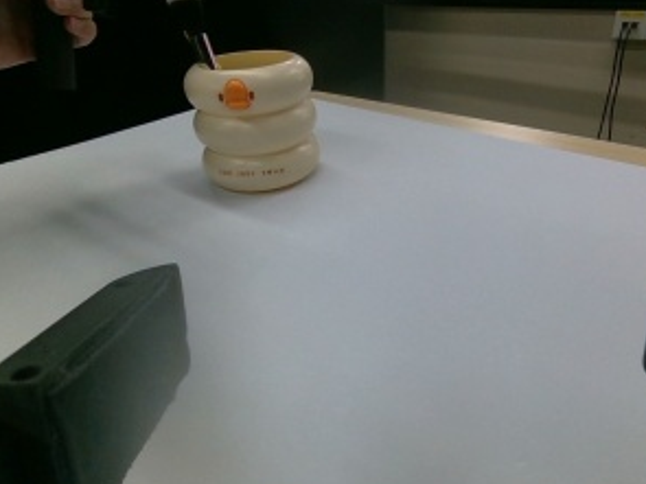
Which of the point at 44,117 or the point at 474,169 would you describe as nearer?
the point at 474,169

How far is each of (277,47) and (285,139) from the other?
82.6 cm

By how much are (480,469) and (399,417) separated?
1.50 inches

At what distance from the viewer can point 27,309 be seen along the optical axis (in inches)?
11.68

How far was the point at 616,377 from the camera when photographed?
0.641ft

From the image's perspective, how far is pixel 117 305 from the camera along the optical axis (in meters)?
0.077

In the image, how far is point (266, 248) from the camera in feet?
1.068

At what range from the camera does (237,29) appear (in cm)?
102.3

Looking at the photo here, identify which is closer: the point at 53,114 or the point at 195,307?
the point at 195,307

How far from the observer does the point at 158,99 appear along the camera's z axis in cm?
93.5

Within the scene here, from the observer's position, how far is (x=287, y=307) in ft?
0.876

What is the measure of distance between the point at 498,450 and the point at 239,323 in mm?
146

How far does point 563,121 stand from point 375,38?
0.625 m

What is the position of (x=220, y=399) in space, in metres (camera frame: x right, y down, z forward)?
(-0.046, 0.071, 0.217)

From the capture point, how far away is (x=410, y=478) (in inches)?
6.74

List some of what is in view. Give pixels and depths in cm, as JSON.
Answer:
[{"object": "cup", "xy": [250, 123], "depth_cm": 36.7}]

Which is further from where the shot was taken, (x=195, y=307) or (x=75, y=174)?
(x=75, y=174)

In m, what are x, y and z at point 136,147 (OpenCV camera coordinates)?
(-0.199, -0.102, 0.536)
